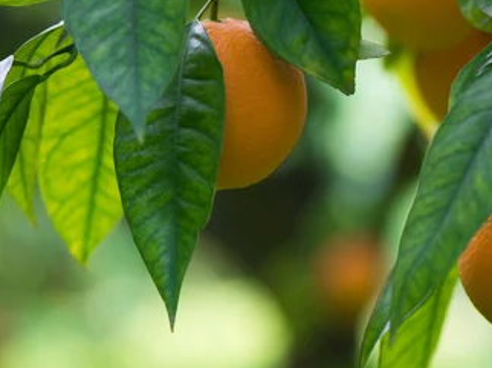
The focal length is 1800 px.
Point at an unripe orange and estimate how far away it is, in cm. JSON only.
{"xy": [255, 106], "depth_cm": 80.5}
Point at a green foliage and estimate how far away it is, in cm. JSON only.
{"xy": [173, 165], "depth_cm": 72.8}
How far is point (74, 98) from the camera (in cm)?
85.5
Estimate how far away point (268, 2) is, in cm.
78.3
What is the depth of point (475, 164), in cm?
65.5
